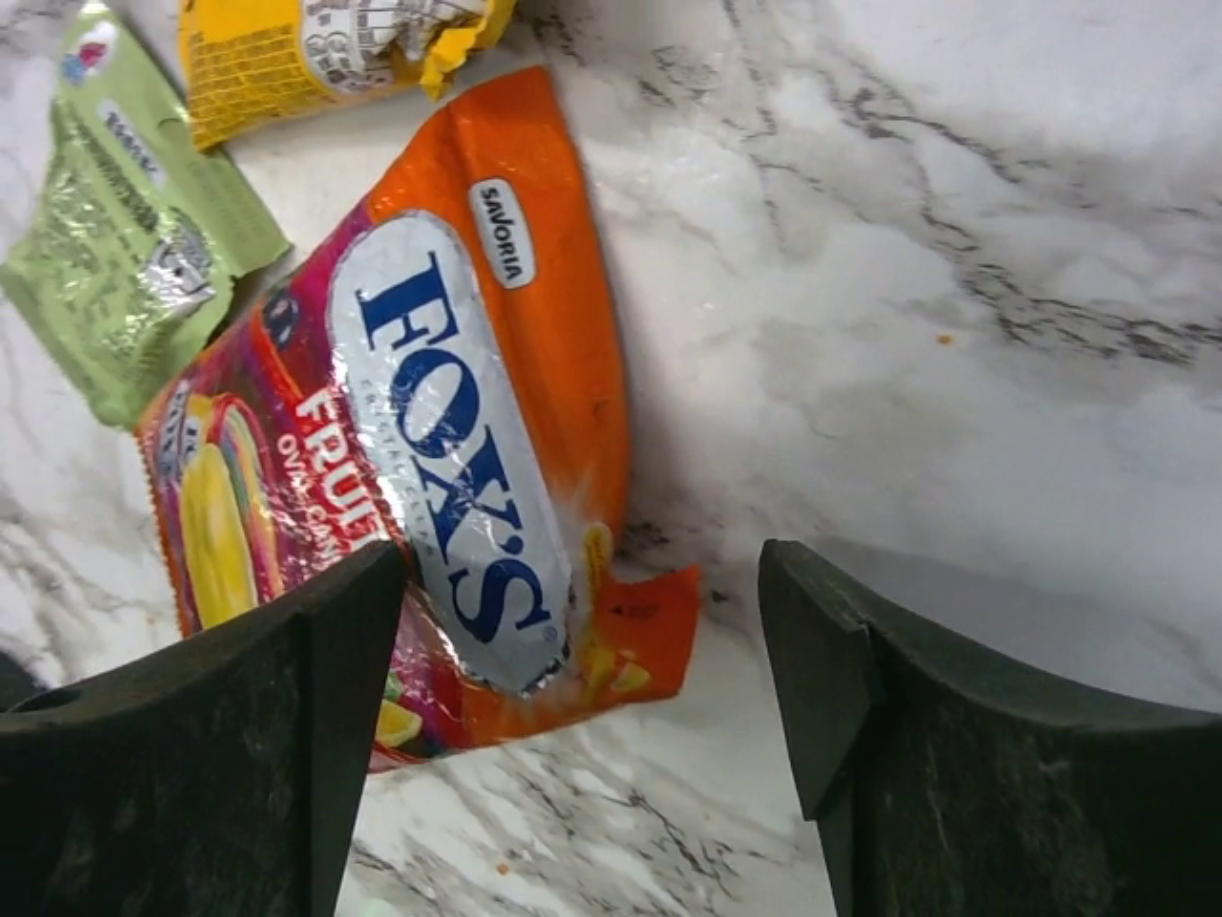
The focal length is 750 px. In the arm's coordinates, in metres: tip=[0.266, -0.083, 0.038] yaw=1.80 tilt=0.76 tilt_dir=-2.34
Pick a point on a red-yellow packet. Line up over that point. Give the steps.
Red-yellow packet: pixel (417, 392)
Spot straight below the gripper: (580, 554)
Gap right in the image ≈ -0.029 m
Gap up in the image ≈ 0.031 m
Image right, in the arm's axes = (cos(yaw), sin(yaw)) = (cos(1.80), sin(1.80)) = (-0.227, 0.974)
Image up, in the arm's axes = (-sin(yaw), cos(yaw)) = (-0.974, -0.227)
Move = gap right × image right + gap up × image up = -0.029 × (-0.227, 0.974) + 0.031 × (-0.974, -0.227) = (-0.024, -0.035) m
New position = tip + move = (0.266, -0.083) + (-0.024, -0.035) = (0.242, -0.118) m
Length of the move = √((-0.024)² + (-0.035)²) = 0.042 m
Lined up before moving (within 0.02 m)? 0.042 ≥ 0.02, so no
